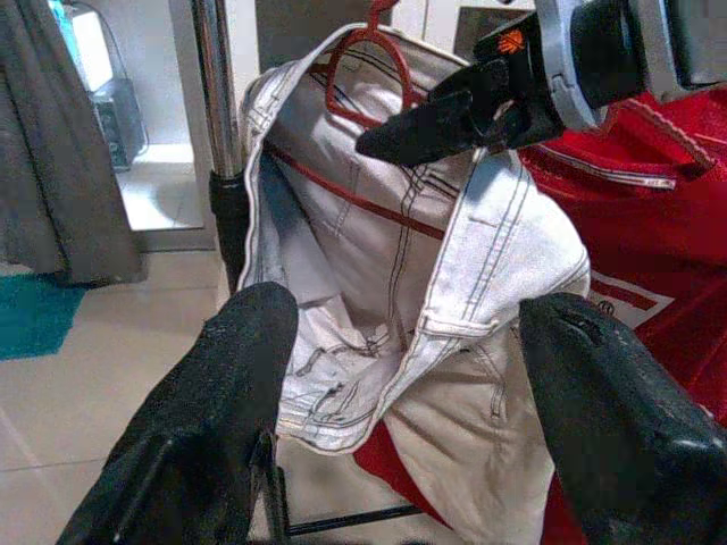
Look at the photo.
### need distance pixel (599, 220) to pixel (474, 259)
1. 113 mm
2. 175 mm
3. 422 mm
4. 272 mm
2. 175 mm

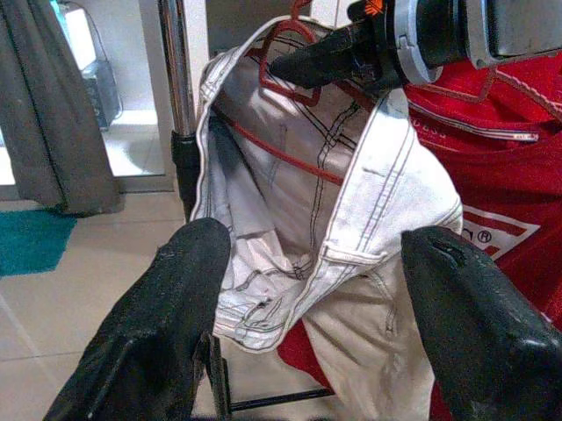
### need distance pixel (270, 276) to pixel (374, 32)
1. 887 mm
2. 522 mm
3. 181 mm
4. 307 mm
4. 307 mm

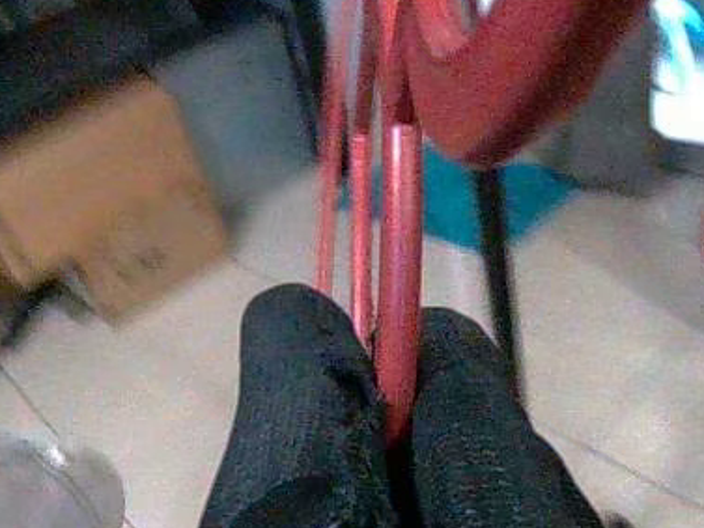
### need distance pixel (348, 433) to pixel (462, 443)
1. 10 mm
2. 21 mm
1. 10 mm

